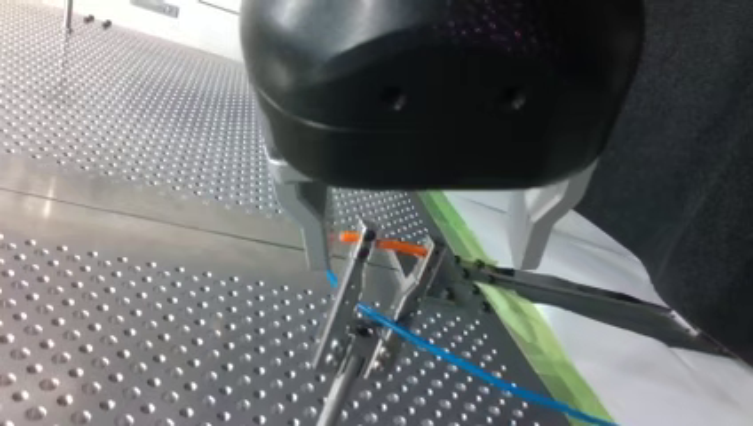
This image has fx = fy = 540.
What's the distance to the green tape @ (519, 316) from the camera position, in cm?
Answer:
52.7 centimetres
